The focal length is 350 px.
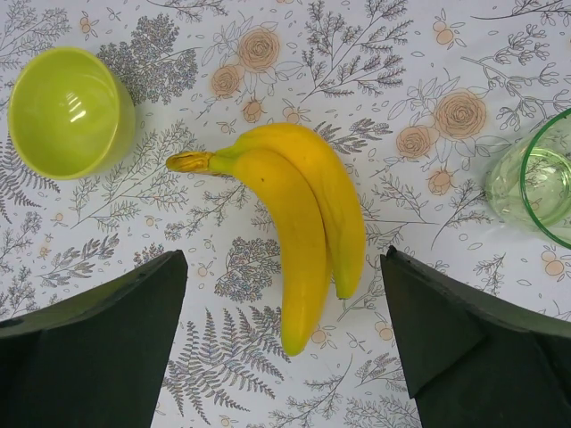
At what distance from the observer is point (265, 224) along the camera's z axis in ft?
1.021

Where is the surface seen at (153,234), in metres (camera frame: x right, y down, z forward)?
(-0.129, 0.015, 0.336)

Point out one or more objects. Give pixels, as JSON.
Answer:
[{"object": "clear green glass", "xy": [535, 178]}]

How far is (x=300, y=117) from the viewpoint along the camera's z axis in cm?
30.3

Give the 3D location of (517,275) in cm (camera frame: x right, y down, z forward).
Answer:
(18.0, 4.4, 26.8)

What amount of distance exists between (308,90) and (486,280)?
21.4 centimetres

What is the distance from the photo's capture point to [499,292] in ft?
0.891

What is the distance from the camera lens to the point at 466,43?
27.4cm

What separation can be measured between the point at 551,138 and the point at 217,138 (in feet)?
0.872

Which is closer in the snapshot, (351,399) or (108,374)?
(108,374)

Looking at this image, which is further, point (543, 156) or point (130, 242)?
point (130, 242)

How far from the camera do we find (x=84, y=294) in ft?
0.320

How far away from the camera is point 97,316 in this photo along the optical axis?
8.4cm

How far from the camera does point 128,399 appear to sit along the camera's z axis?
99 mm

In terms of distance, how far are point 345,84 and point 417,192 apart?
0.109 meters

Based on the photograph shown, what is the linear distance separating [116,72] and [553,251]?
418 millimetres

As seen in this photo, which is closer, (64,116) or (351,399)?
(351,399)

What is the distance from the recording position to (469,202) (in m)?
0.275
